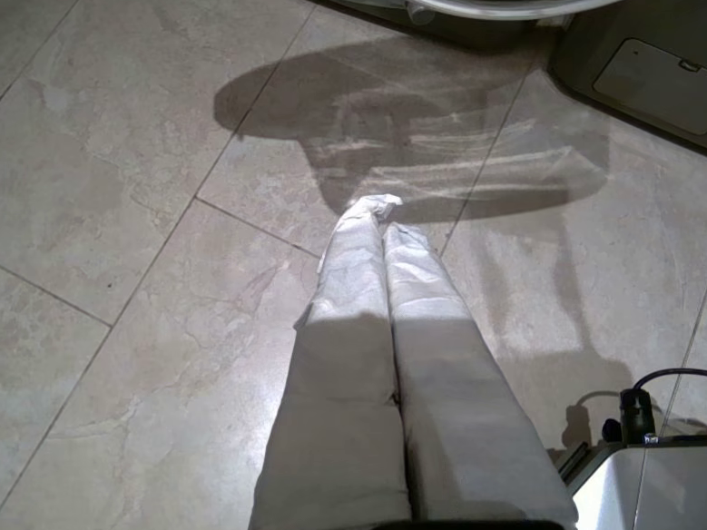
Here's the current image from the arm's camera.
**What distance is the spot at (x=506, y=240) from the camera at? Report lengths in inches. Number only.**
32.1

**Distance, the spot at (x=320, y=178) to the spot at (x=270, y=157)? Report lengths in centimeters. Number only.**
7.9

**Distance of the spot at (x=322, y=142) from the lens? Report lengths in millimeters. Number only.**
851

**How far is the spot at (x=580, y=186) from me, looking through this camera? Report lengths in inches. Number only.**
33.1

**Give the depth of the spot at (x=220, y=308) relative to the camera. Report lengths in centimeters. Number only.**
77.6

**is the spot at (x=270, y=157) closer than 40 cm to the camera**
no

